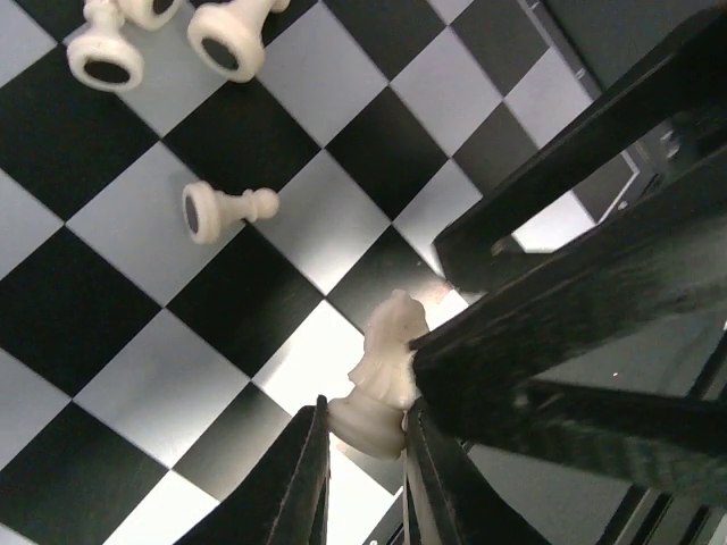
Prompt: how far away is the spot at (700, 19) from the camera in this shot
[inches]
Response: 3.4

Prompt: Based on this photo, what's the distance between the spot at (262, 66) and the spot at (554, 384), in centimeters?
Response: 11.3

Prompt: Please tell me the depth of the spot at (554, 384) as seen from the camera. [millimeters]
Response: 67

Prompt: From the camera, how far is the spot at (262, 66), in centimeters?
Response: 12.7

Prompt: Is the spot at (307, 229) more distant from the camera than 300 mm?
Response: Nope

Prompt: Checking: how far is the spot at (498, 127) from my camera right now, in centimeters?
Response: 15.7

